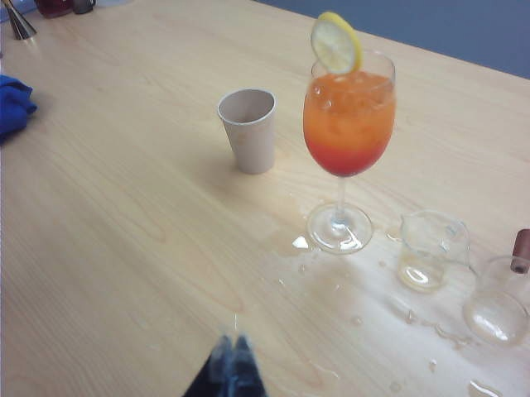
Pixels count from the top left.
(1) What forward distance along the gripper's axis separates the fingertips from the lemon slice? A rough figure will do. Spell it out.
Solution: twenty-six centimetres
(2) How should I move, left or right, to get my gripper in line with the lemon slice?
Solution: right
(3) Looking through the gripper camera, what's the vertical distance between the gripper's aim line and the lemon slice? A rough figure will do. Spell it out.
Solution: three centimetres up
